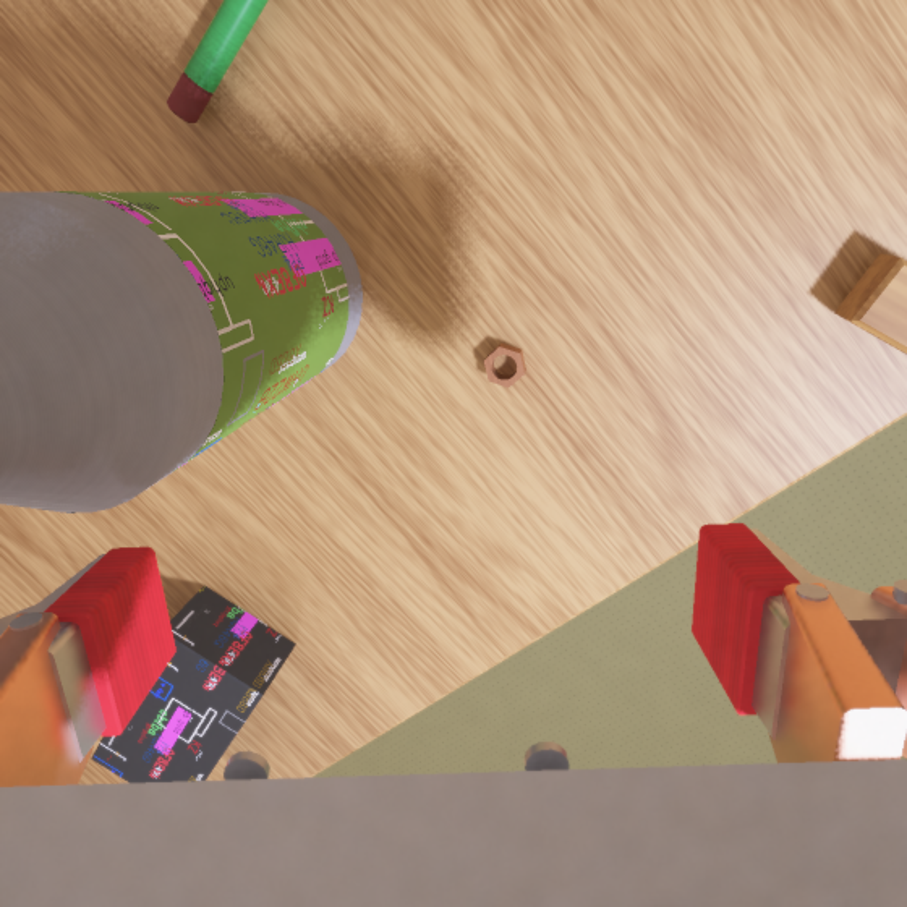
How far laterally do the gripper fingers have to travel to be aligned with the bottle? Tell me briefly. 2.0 in to the left, approximately.
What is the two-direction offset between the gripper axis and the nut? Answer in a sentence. Shift it 0.8 in to the right and 0.8 in up.
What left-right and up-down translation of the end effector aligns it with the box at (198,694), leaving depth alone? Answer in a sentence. Translate 3.9 in to the left and 4.3 in down.
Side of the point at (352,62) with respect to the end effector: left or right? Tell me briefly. Left.
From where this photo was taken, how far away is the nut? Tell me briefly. Depth: 9.2 in.
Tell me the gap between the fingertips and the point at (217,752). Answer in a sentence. Distance is 7.9 in.
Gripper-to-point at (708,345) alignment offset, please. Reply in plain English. 3.5 in to the right and 1.3 in up, then it's aligned.
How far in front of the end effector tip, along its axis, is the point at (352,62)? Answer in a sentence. I'd say 4.7 in.
